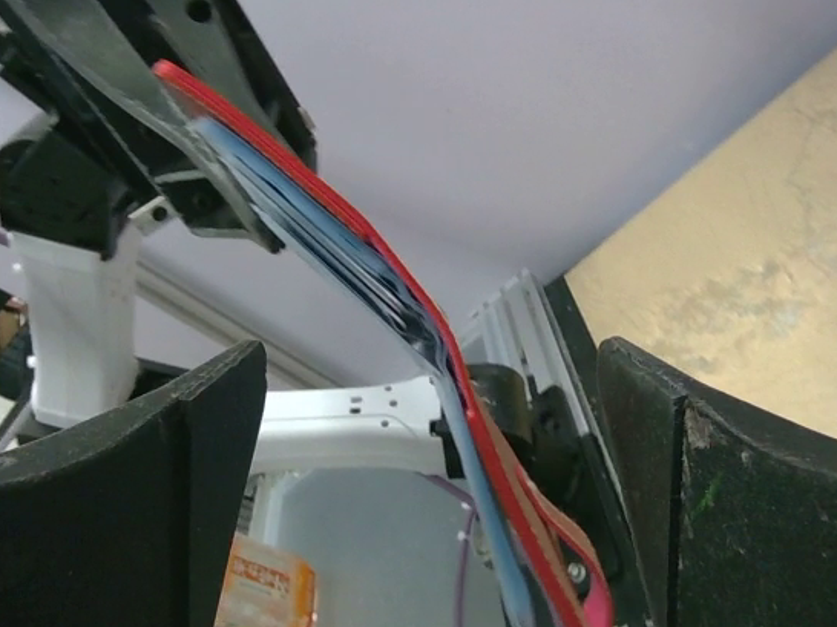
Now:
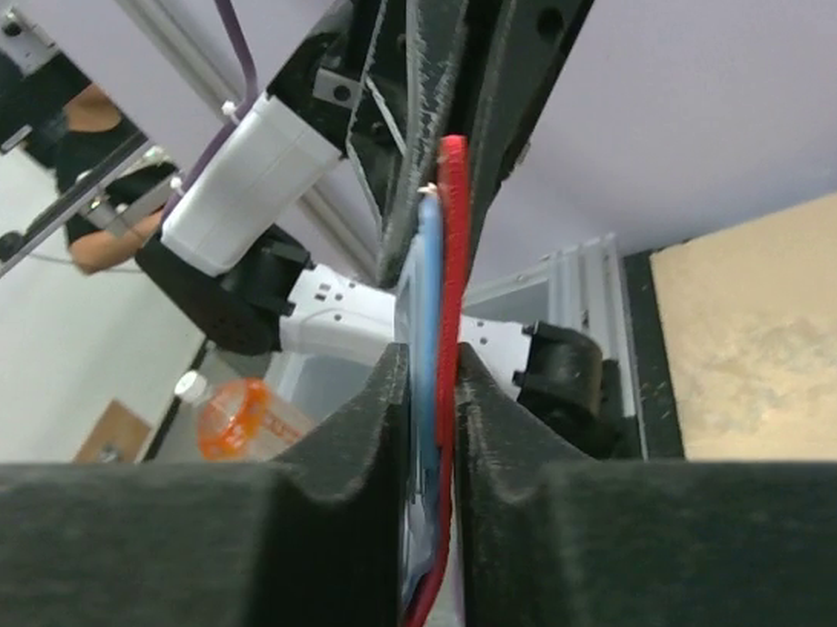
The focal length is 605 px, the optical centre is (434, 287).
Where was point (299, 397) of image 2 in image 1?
[282, 538]
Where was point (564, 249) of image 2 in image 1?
[488, 299]
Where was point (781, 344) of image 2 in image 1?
[697, 311]
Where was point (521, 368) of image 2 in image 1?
[436, 416]
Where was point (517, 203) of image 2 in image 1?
[424, 270]
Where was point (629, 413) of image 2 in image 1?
[583, 431]
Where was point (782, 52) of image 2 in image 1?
[597, 55]
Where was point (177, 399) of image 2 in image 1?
hidden
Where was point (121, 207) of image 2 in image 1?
hidden
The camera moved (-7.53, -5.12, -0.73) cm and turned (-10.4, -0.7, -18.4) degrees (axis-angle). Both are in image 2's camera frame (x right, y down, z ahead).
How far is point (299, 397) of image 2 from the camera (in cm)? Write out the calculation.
Match in image 1: (282, 538)
Lens distortion: small
Without the rotation = (282, 538) rotated by (10.4, 0.7, 18.4) degrees = (246, 363)
Shift in x = 246 - 299 = -53 px
Pixels from centre = 246 - 434 = -188 px
Depth = (focal length * move right - pixels from centre * move ahead) / shift = (605 * (-7.53) - (-188) * (-0.73)) / (-53) = (-4555.65 - 137.24) / (-53) = -4692.89 / (-53) = 88.5 cm
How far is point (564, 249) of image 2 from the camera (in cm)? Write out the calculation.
Match in image 1: (488, 299)
Lens distortion: small
Without the rotation = (488, 299) rotated by (10.4, 0.7, 18.4) degrees = (507, 208)
Shift in x = 507 - 564 = -57 px
Pixels from centre = 507 - 434 = 73 px
Depth = (focal length * move right - pixels from centre * move ahead) / shift = (605 * (-7.53) - 73 * (-0.73)) / (-57) = (-4555.65 - (-53.29)) / (-57) = -4502.36 / (-57) = 79.0 cm
